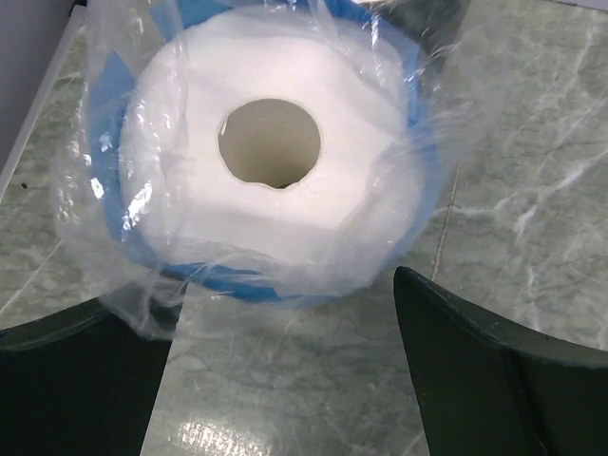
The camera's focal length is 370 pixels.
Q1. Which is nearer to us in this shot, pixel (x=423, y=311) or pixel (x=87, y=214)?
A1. pixel (x=423, y=311)

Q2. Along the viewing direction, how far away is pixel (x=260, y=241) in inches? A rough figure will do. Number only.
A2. 4

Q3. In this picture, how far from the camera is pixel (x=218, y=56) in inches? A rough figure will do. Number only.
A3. 5

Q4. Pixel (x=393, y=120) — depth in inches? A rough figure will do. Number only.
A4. 5

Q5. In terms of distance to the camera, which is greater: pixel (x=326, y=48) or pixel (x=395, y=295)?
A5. pixel (x=395, y=295)

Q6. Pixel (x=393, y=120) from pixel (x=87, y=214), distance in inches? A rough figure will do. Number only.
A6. 8

